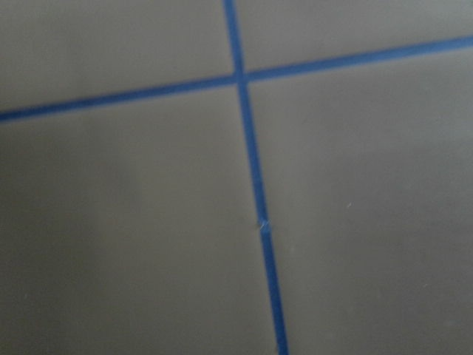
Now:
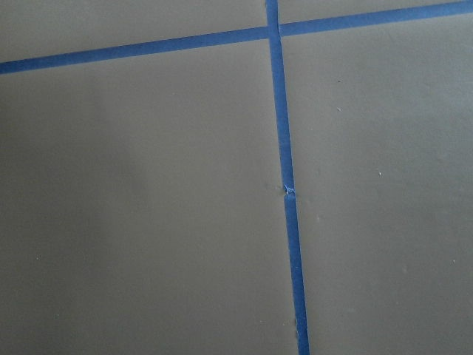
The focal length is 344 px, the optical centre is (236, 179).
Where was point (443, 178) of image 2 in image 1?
[408, 207]
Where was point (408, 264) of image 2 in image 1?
[381, 290]
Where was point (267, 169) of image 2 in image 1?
[242, 206]
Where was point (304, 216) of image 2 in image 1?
[279, 248]
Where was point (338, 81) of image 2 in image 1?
[304, 121]
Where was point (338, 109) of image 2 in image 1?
[305, 147]
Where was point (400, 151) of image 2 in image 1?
[366, 183]
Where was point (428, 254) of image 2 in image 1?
[399, 280]
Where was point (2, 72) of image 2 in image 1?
out of view
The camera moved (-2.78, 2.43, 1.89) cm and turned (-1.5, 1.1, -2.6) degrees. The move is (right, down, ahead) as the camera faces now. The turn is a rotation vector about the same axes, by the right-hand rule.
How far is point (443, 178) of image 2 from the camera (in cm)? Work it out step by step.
Same point in image 1: (408, 207)
Lens distortion: small
Without the rotation = (408, 207) rotated by (1.5, -1.1, 2.6) degrees = (398, 205)
Disparity in x = 398 - 443 = -45 px
Pixels from centre = 398 - 236 = 162 px
Depth = (focal length * move right - pixels from centre * move ahead) / disparity = (344 * (-2.78) - 162 * 1.89) / (-45) = (-956.32 - 306.18) / (-45) = -1262.5 / (-45) = 28.1 cm
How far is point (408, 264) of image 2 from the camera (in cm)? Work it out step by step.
Same point in image 1: (381, 290)
Lens distortion: small
Without the rotation = (381, 290) rotated by (1.5, -1.1, 2.6) degrees = (367, 286)
Disparity in x = 367 - 408 = -41 px
Pixels from centre = 367 - 236 = 131 px
Depth = (focal length * move right - pixels from centre * move ahead) / disparity = (344 * (-2.78) - 131 * 1.89) / (-41) = (-956.32 - 247.59) / (-41) = -1203.91 / (-41) = 29.4 cm
